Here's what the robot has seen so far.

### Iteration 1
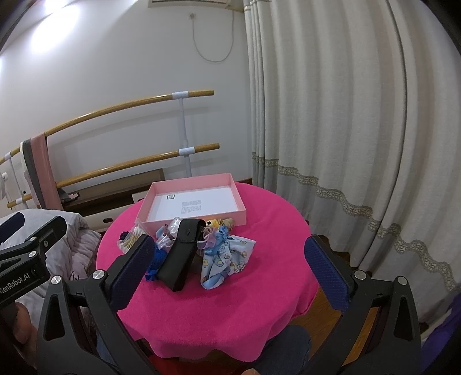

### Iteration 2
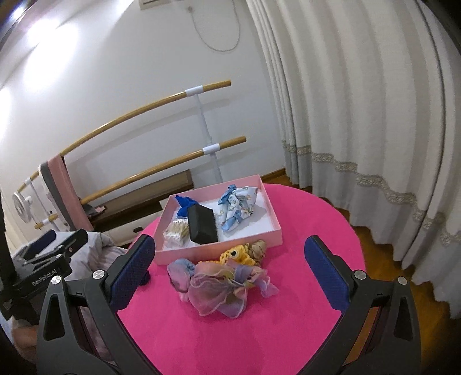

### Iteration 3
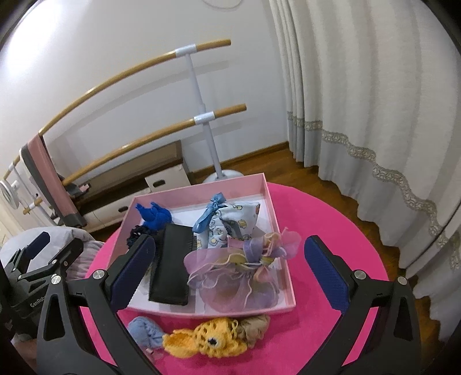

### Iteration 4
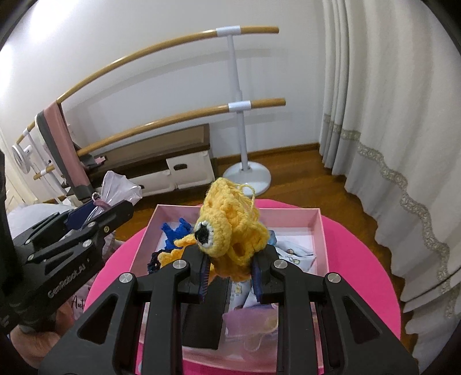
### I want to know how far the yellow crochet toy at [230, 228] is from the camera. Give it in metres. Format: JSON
{"result_m": 0.09}

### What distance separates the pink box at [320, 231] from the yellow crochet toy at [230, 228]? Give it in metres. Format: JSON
{"result_m": 0.22}

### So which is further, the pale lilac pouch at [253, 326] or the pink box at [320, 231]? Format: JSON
{"result": "pink box"}

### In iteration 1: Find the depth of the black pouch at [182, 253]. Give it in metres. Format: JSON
{"result_m": 0.31}

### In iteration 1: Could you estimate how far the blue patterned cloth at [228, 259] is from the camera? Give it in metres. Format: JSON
{"result_m": 0.31}

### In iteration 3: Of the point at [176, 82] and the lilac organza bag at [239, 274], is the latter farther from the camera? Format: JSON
{"result": false}

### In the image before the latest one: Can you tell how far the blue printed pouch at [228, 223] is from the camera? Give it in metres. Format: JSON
{"result_m": 0.24}

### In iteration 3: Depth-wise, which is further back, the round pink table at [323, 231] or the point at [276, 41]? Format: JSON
{"result": "point at [276, 41]"}

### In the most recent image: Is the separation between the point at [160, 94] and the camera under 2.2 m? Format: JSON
{"result": true}

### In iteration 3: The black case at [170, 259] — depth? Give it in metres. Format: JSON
{"result_m": 0.23}

